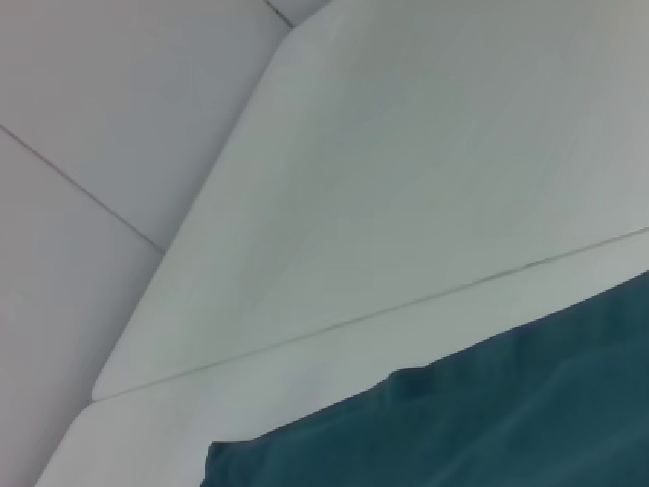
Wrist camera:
Input: Could you work out the distance between the spot at pixel column 136, row 396 and the spot at pixel column 301, row 432 in inches?
Output: 12.5 inches
Input: How far does the camera sit from the spot at pixel column 60, row 243 in inches?
Output: 39.8 inches
Input: I'm trying to figure out how much farther back the spot at pixel column 136, row 396 is than the spot at pixel column 510, row 324. Any idea in inches?
Output: 14.0 inches
Input: depth from camera for the spot at pixel column 135, row 51
In inches, please.
Output: 43.7 inches
Input: the depth at the spot at pixel column 301, row 432 in inches?
Output: 22.9 inches
Input: The spot at pixel column 248, row 191 is how far from the camera in inches?
Output: 38.9 inches
